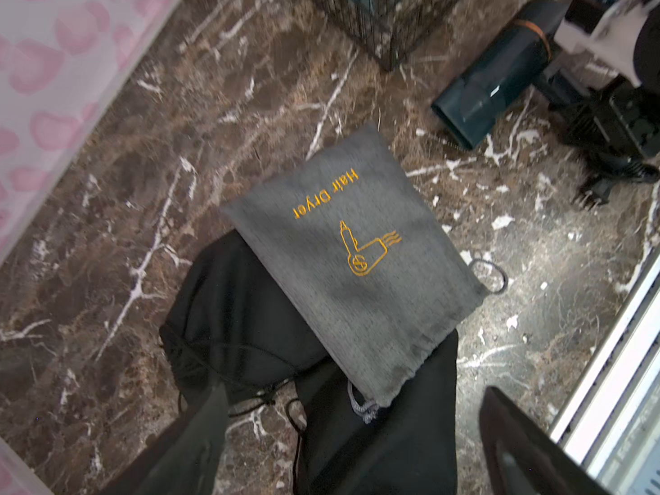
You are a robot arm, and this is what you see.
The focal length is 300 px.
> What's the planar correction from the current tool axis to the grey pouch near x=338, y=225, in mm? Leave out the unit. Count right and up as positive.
(-14, -66)
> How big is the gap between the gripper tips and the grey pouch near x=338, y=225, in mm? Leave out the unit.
260
